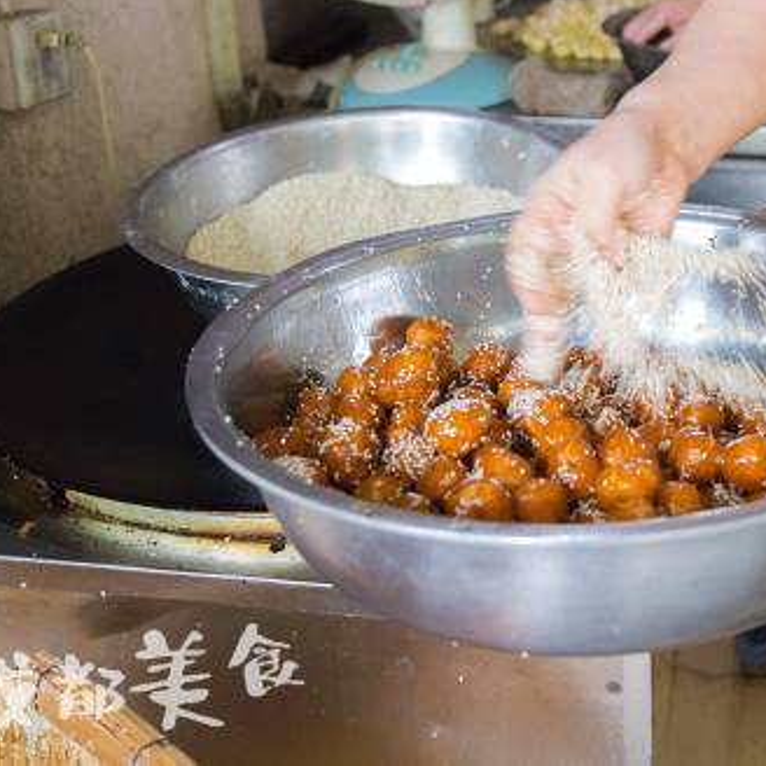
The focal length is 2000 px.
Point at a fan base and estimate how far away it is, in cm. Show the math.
Location: (426, 80)
Edge pixels: (344, 85), (507, 78)
Span in pixels = √((507 - 344)² + (85 - 78)²) = 163 px
Physical span ≈ 16.5 cm
Depth = focal length × physical span / span in pixels = 2000 × 16.5 / 163 = 202.5 cm
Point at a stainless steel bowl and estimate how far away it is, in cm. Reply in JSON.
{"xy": [573, 559], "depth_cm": 103.7}
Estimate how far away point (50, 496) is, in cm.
137.5
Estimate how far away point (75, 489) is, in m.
1.345
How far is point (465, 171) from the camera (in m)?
1.758
